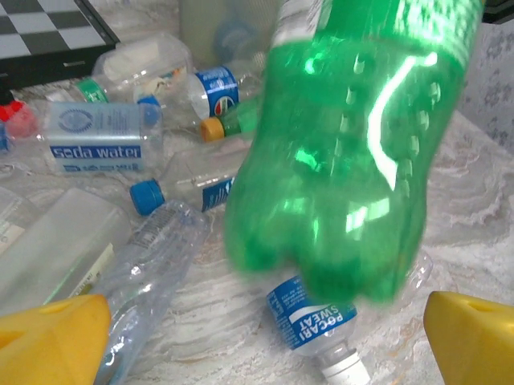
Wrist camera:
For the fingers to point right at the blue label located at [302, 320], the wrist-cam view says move down.
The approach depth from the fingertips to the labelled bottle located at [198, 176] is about 0.195 m.
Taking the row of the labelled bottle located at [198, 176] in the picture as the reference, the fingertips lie below it.
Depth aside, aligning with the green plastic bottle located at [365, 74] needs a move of 0.025 m to the right and 0.064 m up.
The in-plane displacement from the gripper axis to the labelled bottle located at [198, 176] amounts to 0.060 m to the left and 0.038 m down.
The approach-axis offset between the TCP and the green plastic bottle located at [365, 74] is 0.018 m.
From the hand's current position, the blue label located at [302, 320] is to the right.
